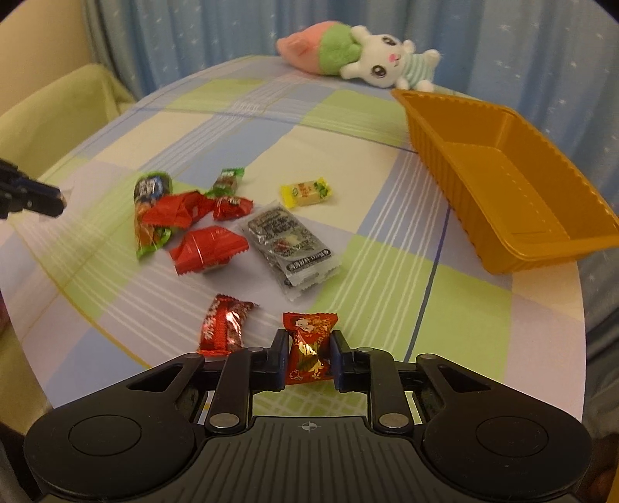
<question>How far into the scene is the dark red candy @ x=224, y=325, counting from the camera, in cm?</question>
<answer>about 17.2 cm</answer>
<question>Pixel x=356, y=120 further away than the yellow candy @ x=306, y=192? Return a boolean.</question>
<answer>true</answer>
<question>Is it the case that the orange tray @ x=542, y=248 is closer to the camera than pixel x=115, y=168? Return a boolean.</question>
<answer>true</answer>
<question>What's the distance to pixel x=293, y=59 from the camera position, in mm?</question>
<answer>about 516 mm</answer>
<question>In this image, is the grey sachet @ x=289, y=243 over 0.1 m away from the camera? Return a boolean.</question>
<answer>true</answer>
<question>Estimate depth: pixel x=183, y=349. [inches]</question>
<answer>about 7.0 in</answer>
